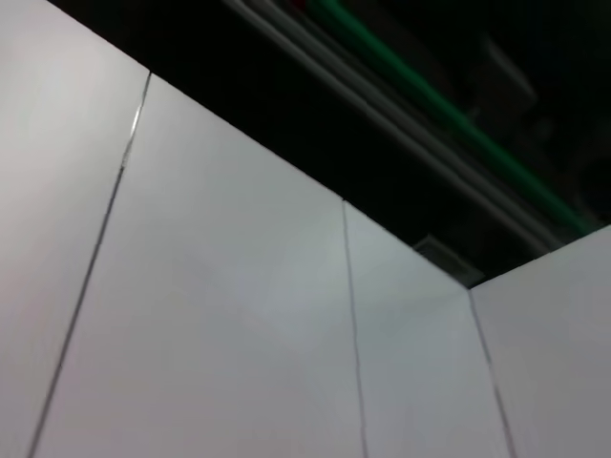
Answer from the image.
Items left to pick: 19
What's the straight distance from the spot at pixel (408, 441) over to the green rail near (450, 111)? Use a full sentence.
As the crow flies, the spot at pixel (408, 441) to the green rail near (450, 111) is 1988 millimeters.
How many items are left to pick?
19 items
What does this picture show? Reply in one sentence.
It shows a tilted, blurry view of smooth pale panels with thin seams, next to a dark area crossed by a green strip and grey strips.
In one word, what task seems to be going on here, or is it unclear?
Unclear
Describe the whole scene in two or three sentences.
Large, plain white or grey panels fill the lower part of the view, separated by thin dark seams. Above them is a dark, shadowy area with long grey strips and a green strip running diagonally. The image is tilted and somewhat blurry, and the objects in the dark area are hard to make out.
